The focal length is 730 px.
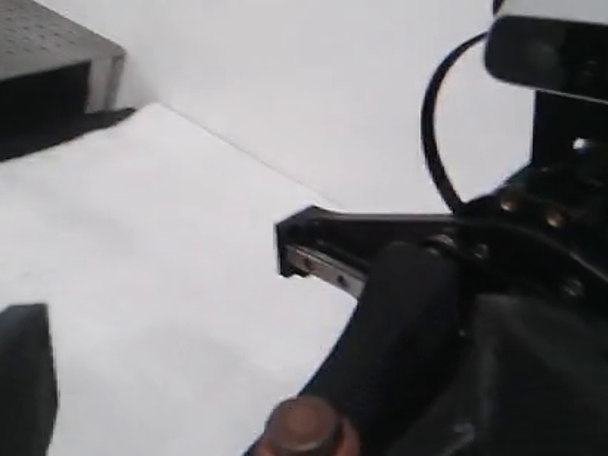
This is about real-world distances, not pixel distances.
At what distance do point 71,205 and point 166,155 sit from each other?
0.527 ft

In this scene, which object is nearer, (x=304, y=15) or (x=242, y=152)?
(x=304, y=15)

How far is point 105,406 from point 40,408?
391 millimetres

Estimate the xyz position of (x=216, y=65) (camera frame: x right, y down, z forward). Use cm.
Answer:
(-10.1, -18.8, 82.5)

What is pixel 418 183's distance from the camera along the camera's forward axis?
77.6 cm

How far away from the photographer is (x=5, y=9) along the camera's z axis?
841 mm

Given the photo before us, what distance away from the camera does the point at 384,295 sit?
17.5 centimetres

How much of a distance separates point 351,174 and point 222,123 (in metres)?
0.17

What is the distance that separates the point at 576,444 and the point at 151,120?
791 mm

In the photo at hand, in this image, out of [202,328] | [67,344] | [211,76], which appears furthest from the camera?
[211,76]

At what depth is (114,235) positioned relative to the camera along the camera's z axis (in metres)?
0.64

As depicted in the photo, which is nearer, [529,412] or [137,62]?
[529,412]

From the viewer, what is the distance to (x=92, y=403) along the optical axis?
481mm

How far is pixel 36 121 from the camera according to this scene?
77.7cm

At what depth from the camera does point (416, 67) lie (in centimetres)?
72.7

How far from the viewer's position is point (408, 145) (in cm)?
76.4

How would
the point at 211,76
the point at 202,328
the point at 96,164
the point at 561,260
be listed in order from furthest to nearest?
1. the point at 211,76
2. the point at 96,164
3. the point at 202,328
4. the point at 561,260

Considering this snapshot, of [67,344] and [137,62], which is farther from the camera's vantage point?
[137,62]

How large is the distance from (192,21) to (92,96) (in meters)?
0.16

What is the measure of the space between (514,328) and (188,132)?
0.77 meters

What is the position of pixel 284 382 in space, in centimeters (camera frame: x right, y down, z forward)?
(-1.6, 11.5, 56.3)

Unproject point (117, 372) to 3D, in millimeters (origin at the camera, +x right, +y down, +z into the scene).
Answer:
(-129, 100, 510)

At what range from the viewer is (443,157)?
0.75 metres
